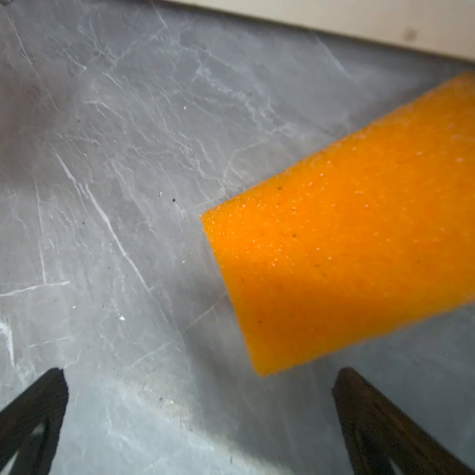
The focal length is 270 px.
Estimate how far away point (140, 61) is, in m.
0.185
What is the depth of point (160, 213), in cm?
15.5
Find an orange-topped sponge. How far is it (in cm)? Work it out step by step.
Location: (430, 211)
Opposite edges: (365, 128), (432, 314)
Apparent span = √((432 − 365)² + (314 − 128)²) = 198 px
Actual span ≈ 6.8 cm
Distance = focal length × actual span ÷ apparent span = 270 × 6.8 ÷ 198 = 9.3 cm
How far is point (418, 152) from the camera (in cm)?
9.8
